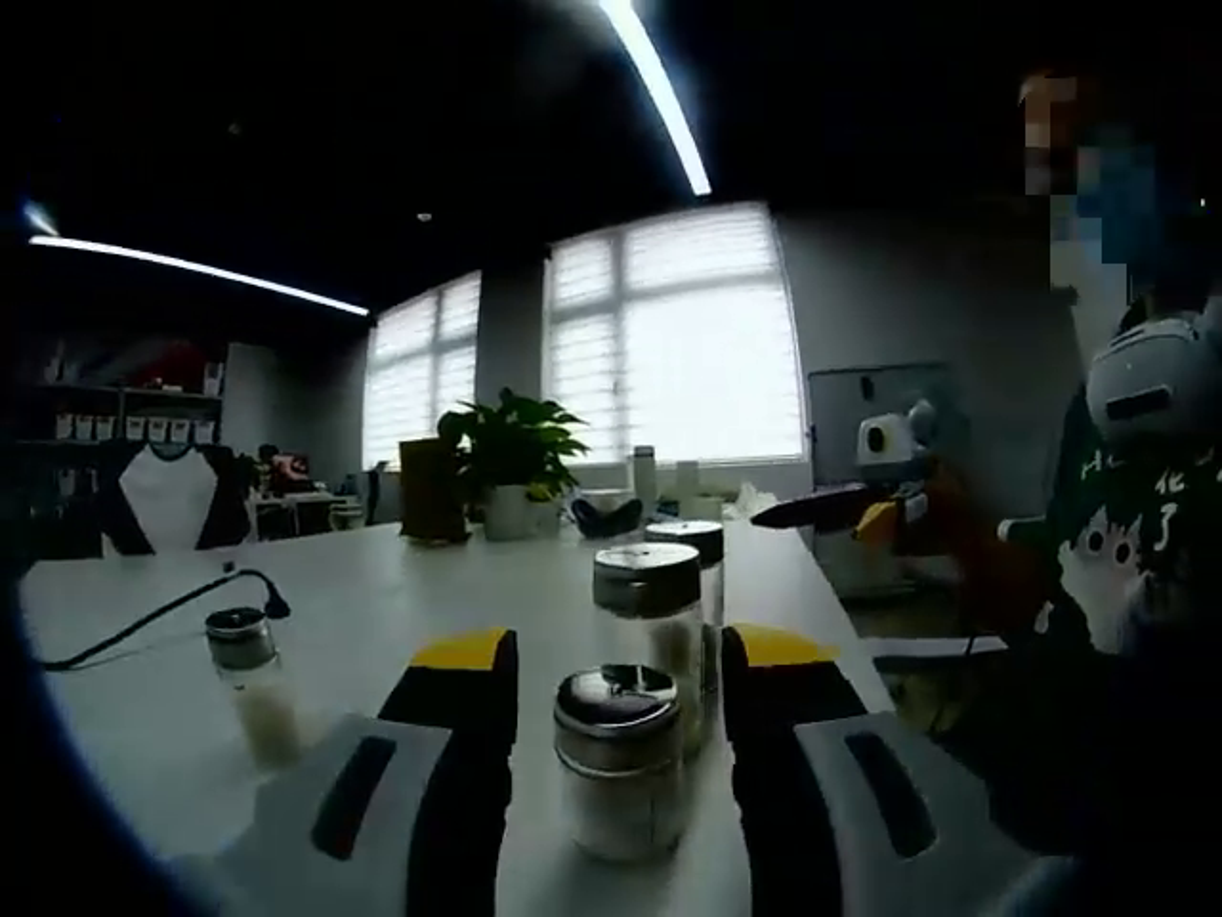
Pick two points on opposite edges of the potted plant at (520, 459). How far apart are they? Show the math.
Real size: about 30.4 cm
Opposite edges: (460, 484), (573, 438)
Size in pixels = sqrt((573 - 460)^2 + (484 - 438)^2) = 122 px
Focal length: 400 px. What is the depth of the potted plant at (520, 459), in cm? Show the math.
Depth = focal length * real size / size in pixels = 400 * 30.4 / 122 = 99.7 cm
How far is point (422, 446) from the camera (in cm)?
93.3
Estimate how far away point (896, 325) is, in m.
1.93
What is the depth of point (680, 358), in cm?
252.7
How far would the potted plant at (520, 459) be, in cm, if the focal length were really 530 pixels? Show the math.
Depth = focal length * real size / size in pixels = 530 * 30.4 / 122 = 132.1 cm
